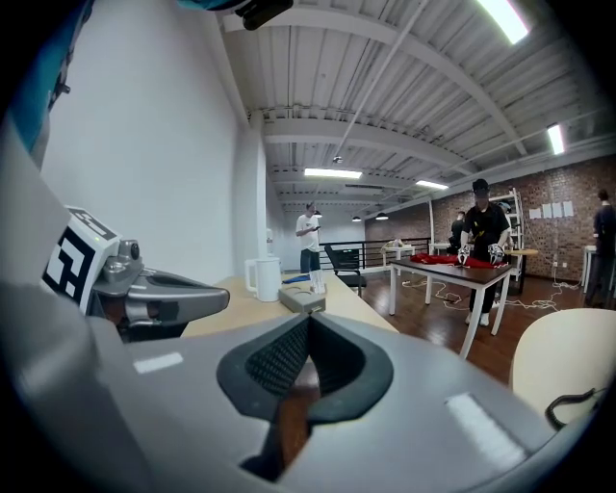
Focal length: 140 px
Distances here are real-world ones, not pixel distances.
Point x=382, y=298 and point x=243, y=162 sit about 3.00 meters from each other.
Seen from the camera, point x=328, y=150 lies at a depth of 2.80 meters.
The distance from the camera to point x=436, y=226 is 4.09 meters.
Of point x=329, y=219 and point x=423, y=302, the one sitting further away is point x=329, y=219.
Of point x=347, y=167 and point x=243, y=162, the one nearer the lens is point x=243, y=162.
